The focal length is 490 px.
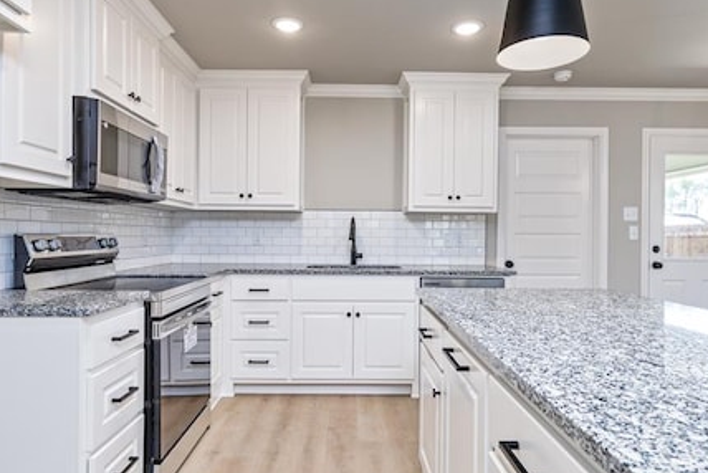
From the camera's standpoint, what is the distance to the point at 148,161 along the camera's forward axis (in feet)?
8.32

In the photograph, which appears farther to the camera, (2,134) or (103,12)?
(103,12)

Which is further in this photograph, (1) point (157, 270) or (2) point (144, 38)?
(1) point (157, 270)

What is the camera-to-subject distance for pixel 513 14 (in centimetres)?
169

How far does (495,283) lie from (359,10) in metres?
1.98

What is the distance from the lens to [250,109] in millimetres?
3659

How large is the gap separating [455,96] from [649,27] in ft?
4.20

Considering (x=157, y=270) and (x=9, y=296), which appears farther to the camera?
(x=157, y=270)

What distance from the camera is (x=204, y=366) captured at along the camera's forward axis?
267 centimetres

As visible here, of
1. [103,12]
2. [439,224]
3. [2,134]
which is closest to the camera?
[2,134]

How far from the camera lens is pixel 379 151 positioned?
13.3ft

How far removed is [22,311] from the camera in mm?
1585

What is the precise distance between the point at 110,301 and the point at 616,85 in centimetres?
397

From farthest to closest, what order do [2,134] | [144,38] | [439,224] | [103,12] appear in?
[439,224], [144,38], [103,12], [2,134]

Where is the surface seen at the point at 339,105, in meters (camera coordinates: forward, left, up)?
(4.05, 0.12, 1.10)

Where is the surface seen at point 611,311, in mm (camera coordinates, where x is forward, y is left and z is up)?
(1538, -815, -239)

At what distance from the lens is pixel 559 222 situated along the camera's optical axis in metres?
4.10

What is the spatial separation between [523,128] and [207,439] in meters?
3.31

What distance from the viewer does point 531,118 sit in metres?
4.05

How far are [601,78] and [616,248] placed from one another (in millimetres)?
1388

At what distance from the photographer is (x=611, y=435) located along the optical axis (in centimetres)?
61

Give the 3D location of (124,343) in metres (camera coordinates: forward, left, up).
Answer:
(1.87, 0.88, -0.41)

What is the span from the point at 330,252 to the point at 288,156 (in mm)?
879
